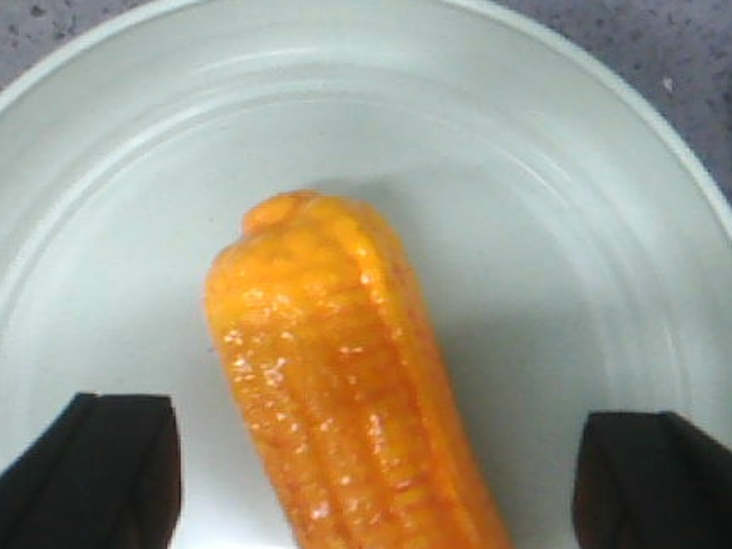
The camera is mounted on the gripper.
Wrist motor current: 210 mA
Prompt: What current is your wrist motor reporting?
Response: My wrist motor is reporting a current of 210 mA.

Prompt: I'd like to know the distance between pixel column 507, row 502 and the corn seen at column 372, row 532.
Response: 48 millimeters

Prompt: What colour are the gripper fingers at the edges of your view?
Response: Black

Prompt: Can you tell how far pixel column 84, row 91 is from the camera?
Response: 192 millimeters

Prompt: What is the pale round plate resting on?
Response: A speckled greyish-purple surface

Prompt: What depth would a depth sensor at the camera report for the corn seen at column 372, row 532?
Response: 156 millimeters

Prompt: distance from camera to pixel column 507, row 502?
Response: 191 millimeters

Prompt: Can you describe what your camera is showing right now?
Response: I see a shiny orange-yellow ear of corn, which looks like a toy, lying on a pale round plate. The plate rests on a speckled greyish-purple surface. Two dark gripper fingers show at the lower left and lower right.

